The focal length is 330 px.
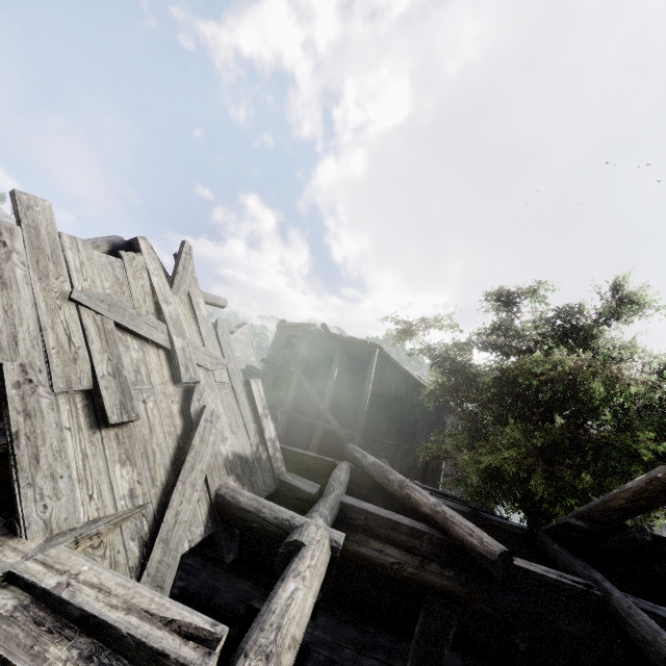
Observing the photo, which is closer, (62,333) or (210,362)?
(62,333)

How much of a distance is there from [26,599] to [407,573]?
5020 millimetres

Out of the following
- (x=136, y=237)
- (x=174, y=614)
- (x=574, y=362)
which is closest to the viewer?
(x=174, y=614)

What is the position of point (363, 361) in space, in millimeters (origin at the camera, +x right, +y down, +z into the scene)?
(2130, 1986, 23109)

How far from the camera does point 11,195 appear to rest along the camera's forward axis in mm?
3889

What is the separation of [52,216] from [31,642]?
4.29 metres

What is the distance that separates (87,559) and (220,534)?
1.93 meters

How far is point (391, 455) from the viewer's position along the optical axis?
2109cm

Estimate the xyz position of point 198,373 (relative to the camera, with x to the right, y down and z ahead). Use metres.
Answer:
(-2.07, 0.62, 5.11)

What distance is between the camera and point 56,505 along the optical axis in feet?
9.57

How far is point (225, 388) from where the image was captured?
5703 mm

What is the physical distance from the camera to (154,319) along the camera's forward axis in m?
4.81

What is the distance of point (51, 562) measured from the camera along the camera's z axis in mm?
2506

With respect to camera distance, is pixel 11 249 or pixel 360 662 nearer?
pixel 11 249

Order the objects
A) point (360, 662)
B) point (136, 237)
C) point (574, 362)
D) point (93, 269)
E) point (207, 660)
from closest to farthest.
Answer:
point (207, 660) < point (93, 269) < point (136, 237) < point (360, 662) < point (574, 362)

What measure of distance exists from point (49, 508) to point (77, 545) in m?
0.40

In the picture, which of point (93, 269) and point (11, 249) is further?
point (93, 269)

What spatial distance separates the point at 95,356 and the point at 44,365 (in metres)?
0.48

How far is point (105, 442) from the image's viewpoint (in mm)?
3545

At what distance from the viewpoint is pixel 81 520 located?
305 centimetres

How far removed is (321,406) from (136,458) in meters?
17.0

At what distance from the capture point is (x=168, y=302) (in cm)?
527

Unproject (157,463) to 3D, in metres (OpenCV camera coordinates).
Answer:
(-2.09, 1.56, 3.98)
